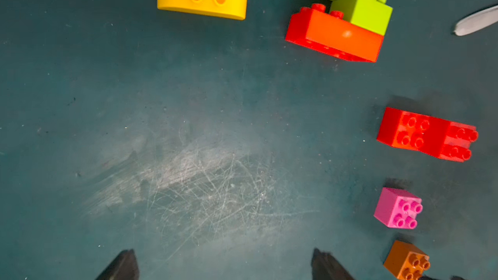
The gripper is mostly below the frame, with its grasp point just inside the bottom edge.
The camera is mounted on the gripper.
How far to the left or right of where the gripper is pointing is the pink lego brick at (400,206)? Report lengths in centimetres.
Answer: Approximately 17.0 centimetres right.
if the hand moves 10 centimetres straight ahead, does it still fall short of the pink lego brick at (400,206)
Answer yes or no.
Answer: Yes
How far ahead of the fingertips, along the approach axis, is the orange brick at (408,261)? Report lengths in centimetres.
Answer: Roughly 12.3 centimetres ahead of the tips.
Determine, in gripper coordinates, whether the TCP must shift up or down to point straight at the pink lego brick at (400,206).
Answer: It's down in the gripper's frame.
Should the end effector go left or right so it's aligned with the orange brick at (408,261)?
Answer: Right, judging by the image.
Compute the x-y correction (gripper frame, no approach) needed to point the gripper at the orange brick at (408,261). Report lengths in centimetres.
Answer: Move 19.4 centimetres right and 16.5 centimetres down.
